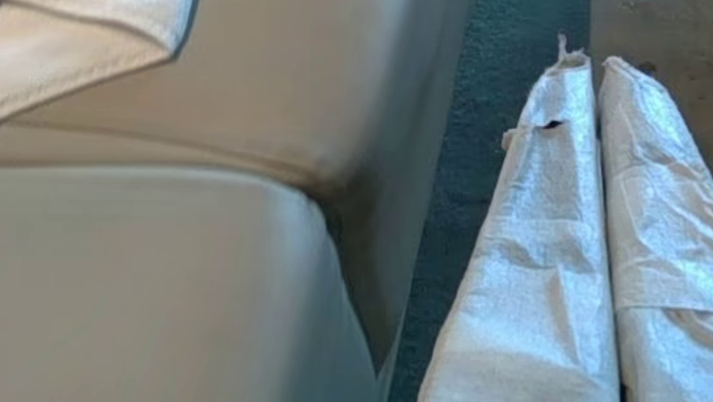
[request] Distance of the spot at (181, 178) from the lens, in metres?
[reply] The spot at (181, 178) has a depth from the camera of 0.403 metres.
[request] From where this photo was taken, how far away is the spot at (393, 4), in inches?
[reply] The spot at (393, 4) sits 18.2 inches from the camera.
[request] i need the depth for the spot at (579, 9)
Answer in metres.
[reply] The spot at (579, 9) is at a depth of 1.013 metres.
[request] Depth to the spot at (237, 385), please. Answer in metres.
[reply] Seen from the camera, the spot at (237, 385) lies at a depth of 0.340 metres.
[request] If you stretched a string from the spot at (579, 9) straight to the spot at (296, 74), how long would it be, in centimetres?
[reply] The segment joining the spot at (579, 9) and the spot at (296, 74) has a length of 67.8 centimetres.
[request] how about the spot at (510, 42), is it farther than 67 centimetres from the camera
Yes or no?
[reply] Yes
